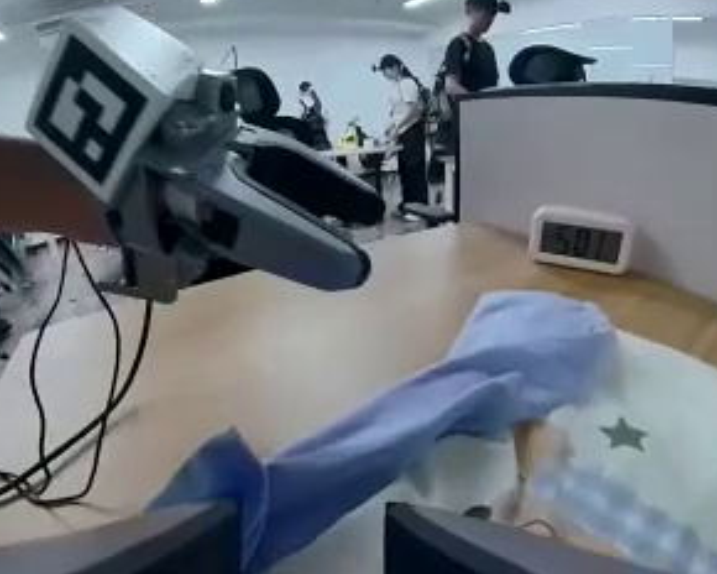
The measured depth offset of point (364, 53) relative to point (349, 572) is 5088 mm.
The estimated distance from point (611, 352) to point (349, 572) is 276 mm.
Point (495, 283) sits 470 mm from the camera.
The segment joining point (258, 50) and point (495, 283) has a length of 5489 mm.
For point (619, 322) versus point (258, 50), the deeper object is point (258, 50).
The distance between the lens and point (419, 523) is 91 mm.
